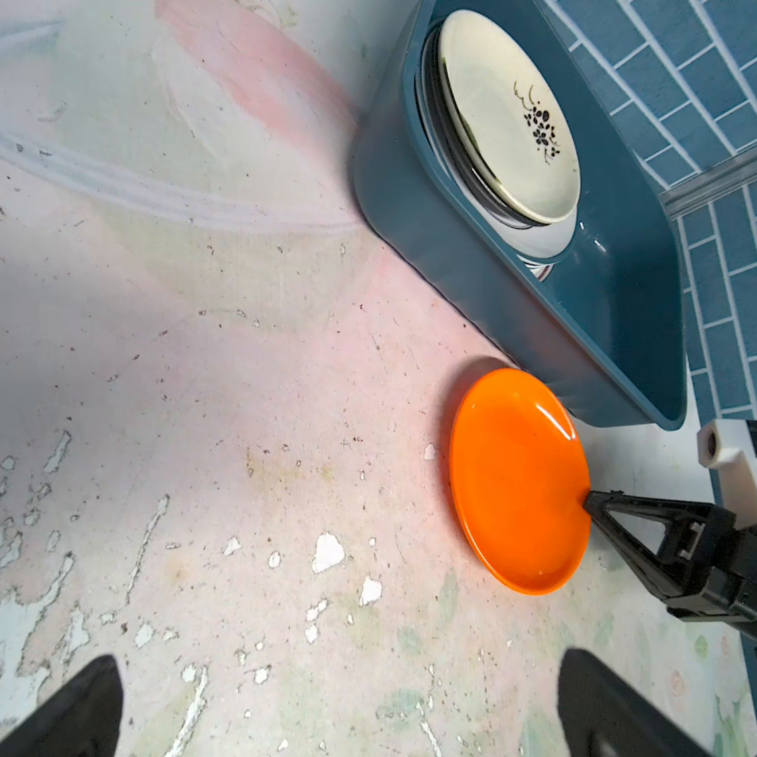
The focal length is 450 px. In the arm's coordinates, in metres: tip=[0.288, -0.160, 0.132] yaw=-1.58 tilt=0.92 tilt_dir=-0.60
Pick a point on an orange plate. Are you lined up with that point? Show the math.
Orange plate: at (518, 478)
Where the gripper would land, going straight down: (162, 608)
Offset right in the picture: about 0.256 m
Offset up in the picture: about 0.066 m
Picture right, in the arm's axes = (cos(yaw), sin(yaw)) = (cos(-1.58), sin(-1.58)) = (-0.009, -1.000)
Picture up, in the arm's axes = (-sin(yaw), cos(yaw)) = (1.000, -0.009)
Move = offset right * picture right + offset up * picture up = 0.256 * (-0.009, -1.000) + 0.066 * (1.000, -0.009) = (0.064, -0.257) m
Goal = tip + move = (0.288, -0.160) + (0.064, -0.257) = (0.352, -0.417) m
Distance to move = sqrt(0.064^2 + (-0.257)^2) = 0.265 m
Lined up (within 0.02 m)? 0.265 >= 0.02, so no
